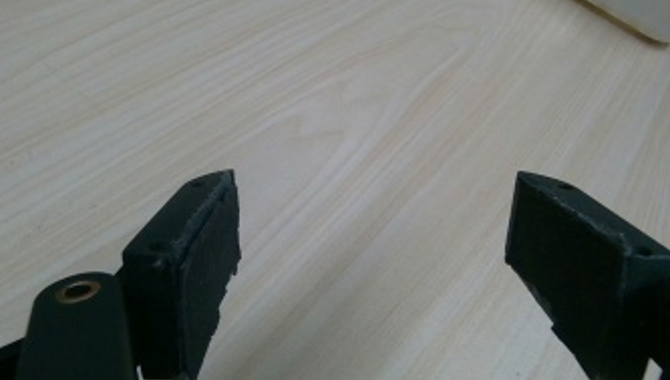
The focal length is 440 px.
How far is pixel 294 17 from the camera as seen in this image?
0.873 feet

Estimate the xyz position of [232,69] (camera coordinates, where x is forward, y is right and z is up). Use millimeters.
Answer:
(233, -55, 65)

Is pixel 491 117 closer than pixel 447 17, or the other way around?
pixel 491 117

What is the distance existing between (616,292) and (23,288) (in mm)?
182

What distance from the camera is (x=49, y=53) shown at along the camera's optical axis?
0.22 meters

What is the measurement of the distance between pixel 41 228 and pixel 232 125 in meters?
0.09

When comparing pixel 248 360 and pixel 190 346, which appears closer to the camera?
pixel 190 346

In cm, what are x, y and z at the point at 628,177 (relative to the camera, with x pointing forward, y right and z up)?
(24.7, 16.8, 0.7)

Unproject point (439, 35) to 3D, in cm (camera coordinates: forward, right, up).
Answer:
(28.5, 6.9, 10.3)

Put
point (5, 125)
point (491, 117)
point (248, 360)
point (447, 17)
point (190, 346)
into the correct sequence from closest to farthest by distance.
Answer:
point (190, 346) → point (248, 360) → point (5, 125) → point (491, 117) → point (447, 17)

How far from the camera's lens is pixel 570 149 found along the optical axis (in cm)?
25.0

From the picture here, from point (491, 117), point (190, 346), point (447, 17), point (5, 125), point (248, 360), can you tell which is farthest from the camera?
point (447, 17)

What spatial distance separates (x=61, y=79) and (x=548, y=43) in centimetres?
30.5

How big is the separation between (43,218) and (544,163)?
0.796 feet

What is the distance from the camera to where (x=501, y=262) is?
20.1cm

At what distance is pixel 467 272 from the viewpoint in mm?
195

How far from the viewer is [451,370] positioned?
0.562 feet

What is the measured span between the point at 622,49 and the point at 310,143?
0.862ft

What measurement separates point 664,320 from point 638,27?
1.139ft

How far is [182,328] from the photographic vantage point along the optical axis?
0.227 ft

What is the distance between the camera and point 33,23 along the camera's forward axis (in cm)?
22.4

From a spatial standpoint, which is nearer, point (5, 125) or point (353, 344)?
point (353, 344)

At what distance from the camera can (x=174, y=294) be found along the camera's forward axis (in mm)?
67
